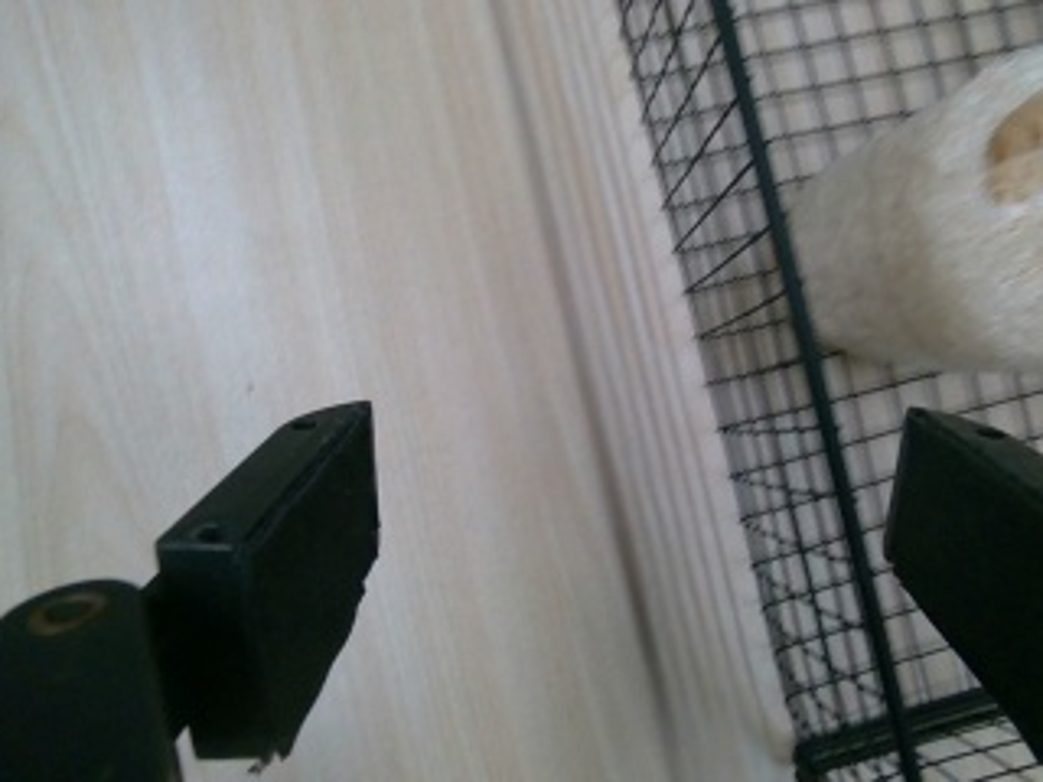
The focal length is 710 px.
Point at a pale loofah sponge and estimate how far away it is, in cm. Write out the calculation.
Location: (1028, 236)
Edge pixels: (1021, 57), (1021, 369)
Span in pixels = 369 - 57 = 312 px
True span ≈ 5.9 cm
Distance = focal length × true span / span in pixels = 710 × 5.9 / 312 = 13.4 cm
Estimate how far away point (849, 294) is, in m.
0.169
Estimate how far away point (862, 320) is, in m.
0.170
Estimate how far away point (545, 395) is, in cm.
20.1
